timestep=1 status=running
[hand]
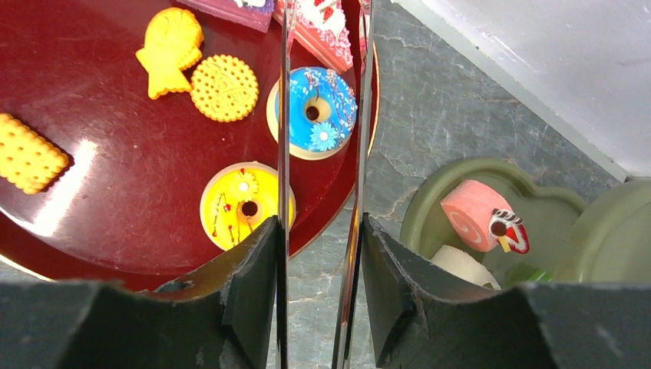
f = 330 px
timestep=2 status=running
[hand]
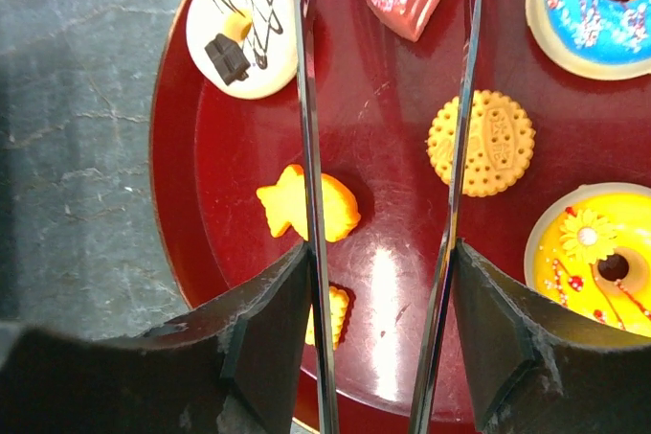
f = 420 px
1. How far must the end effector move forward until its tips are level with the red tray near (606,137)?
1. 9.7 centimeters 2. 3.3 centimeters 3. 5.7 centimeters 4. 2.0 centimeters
3
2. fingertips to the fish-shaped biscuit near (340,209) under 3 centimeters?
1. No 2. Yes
1
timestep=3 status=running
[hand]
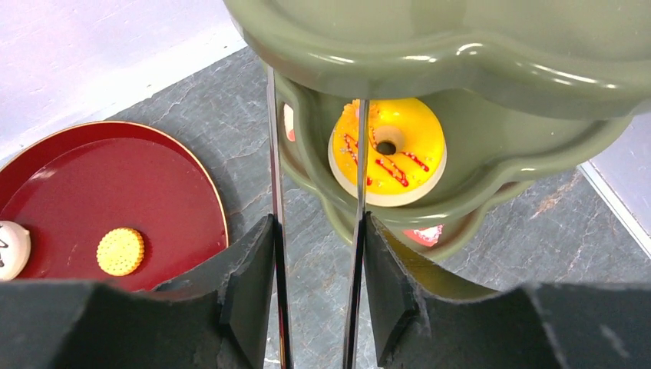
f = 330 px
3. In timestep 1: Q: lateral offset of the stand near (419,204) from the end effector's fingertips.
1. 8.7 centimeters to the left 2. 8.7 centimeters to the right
2
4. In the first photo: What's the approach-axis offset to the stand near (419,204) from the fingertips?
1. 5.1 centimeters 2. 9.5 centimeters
2
